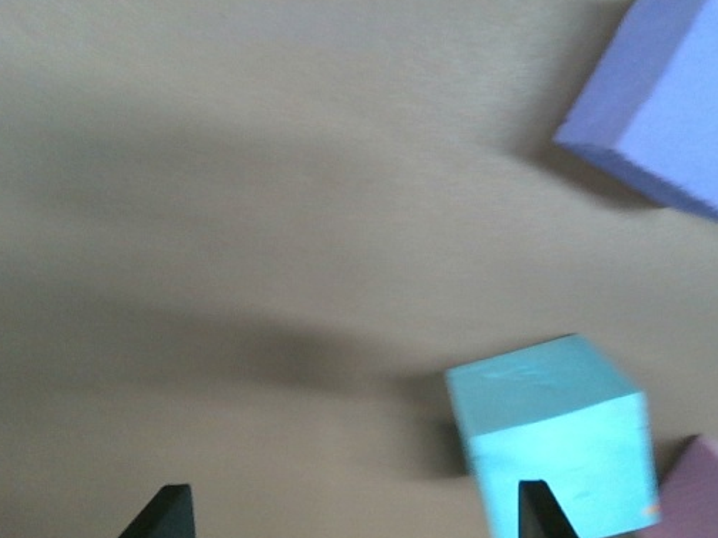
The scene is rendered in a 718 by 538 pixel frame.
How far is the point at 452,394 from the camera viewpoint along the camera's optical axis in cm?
24.7

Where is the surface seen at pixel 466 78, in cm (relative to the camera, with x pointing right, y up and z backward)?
(4.2, 7.4, -21.5)

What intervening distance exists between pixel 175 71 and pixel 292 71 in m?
0.044

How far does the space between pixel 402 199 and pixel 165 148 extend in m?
0.095

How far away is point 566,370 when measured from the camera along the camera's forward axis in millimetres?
215

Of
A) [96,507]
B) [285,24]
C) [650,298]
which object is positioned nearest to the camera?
[285,24]

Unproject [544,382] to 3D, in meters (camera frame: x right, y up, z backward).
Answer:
(0.073, -0.045, -0.211)

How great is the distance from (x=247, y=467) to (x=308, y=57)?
0.180 metres

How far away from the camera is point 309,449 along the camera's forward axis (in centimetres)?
25.3

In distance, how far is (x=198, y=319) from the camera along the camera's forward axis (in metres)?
0.238

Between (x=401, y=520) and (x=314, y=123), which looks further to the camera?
(x=401, y=520)

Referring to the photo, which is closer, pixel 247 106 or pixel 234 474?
pixel 247 106

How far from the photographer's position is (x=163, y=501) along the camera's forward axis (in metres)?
0.136

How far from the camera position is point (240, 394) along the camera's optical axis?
24.6 centimetres

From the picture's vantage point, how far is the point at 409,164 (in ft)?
0.731

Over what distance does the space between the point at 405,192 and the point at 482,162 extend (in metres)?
0.033

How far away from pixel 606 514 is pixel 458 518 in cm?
8.6

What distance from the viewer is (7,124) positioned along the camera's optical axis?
0.219 metres

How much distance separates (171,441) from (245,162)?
130mm

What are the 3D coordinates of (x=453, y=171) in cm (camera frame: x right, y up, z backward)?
(3.9, 4.0, -22.4)

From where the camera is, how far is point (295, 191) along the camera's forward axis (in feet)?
0.739

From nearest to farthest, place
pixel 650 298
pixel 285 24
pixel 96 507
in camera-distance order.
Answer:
pixel 285 24
pixel 650 298
pixel 96 507

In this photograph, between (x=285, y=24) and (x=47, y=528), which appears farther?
(x=47, y=528)
